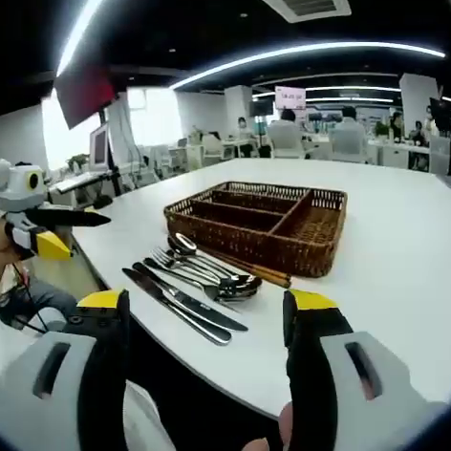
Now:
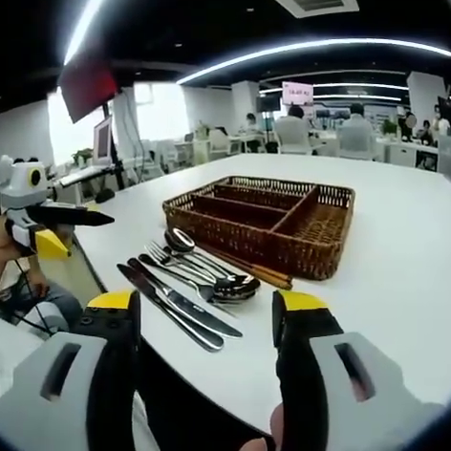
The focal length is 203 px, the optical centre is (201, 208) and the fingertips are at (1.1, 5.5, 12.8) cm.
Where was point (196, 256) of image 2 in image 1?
[199, 259]
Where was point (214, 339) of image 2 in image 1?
[222, 334]
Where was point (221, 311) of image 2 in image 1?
[226, 308]
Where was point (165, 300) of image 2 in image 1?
[172, 300]
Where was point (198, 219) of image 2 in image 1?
[199, 224]
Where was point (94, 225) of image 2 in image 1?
[92, 226]
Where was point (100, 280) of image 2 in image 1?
[106, 284]
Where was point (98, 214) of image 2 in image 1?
[96, 215]
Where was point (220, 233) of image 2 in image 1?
[221, 237]
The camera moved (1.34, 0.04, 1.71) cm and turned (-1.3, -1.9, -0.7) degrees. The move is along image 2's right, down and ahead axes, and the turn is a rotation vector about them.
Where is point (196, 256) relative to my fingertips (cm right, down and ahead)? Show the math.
In image 1: (199, 259)
Lens distortion: small
Corrected for the turn = (199, 259) rotated by (1.3, 1.9, 0.7) degrees = (205, 254)
Disparity in x = 205 − 196 = 9 px, too small to triangulate
Depth ≈ 31.6 cm
Right of the camera ≈ -0.8 cm
Down from the camera ≈ 7.7 cm
From the fingertips = (right, down, depth) − fingertips = (-0.8, 7.7, 31.6) − (1.1, 5.5, 12.8) = (-1.9, 2.2, 18.8) cm
Would the fingertips close on that exact spot? no
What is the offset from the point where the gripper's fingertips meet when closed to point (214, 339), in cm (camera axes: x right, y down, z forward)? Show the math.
In image 1: (222, 334)
Lens distortion: large, but it has little effect on this depth
Corrected for the turn = (222, 334) rotated by (1.3, 1.9, 0.7) degrees = (227, 328)
Disparity in x = 227 − 214 = 13 px
Pixels from centre = 227 − 201 = 26 px
Depth = (focal length × move right − pixels from centre × move ahead) / disparity = (203 × 1.34 − 26 × 1.71) / 13 = (272.02 − 44.46) / 13 = 227.56 / 13 = 17.5 cm
Right of the camera ≈ 1.3 cm
Down from the camera ≈ 13.5 cm
From the fingertips = (right, down, depth) − fingertips = (1.3, 13.5, 17.5) − (1.1, 5.5, 12.8) = (0.2, 8.0, 4.7) cm
Would the fingertips close on that exact spot? no
